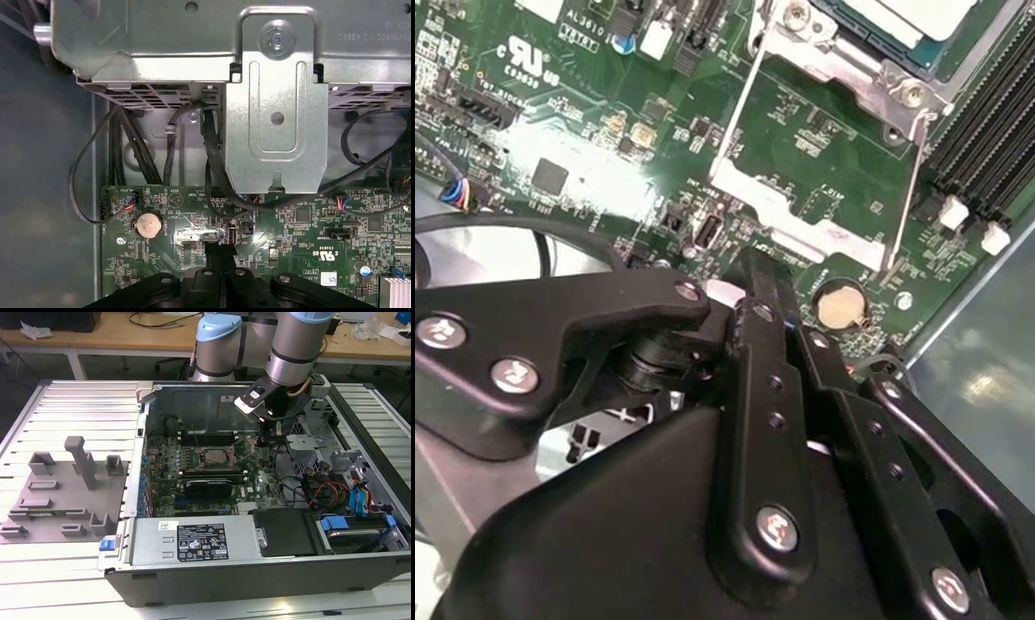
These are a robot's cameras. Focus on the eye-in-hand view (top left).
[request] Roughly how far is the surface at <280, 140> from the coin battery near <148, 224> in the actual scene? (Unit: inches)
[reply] about 5.1in
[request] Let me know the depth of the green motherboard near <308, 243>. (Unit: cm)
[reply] about 20.5cm
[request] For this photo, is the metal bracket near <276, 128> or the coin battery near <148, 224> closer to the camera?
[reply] the metal bracket
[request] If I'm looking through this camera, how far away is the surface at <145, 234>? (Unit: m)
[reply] about 0.200m
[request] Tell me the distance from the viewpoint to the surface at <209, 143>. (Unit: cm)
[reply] about 13.3cm
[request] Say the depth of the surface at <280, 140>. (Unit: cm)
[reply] about 12.0cm
